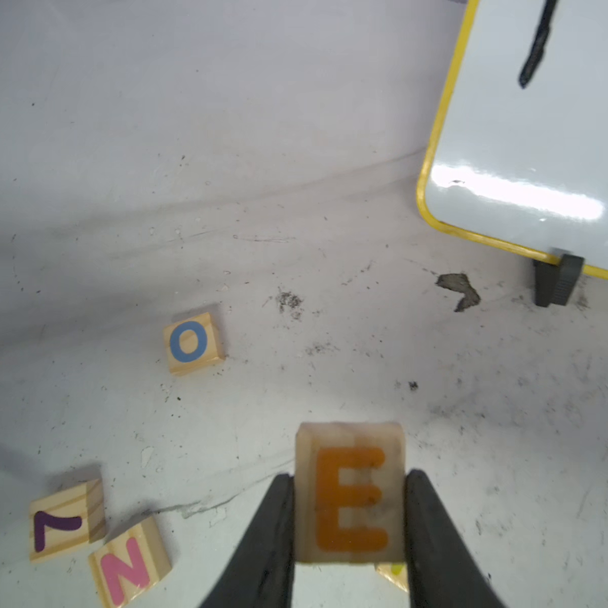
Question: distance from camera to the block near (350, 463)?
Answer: roughly 9 centimeters

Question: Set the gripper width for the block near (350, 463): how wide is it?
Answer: roughly 3 centimeters

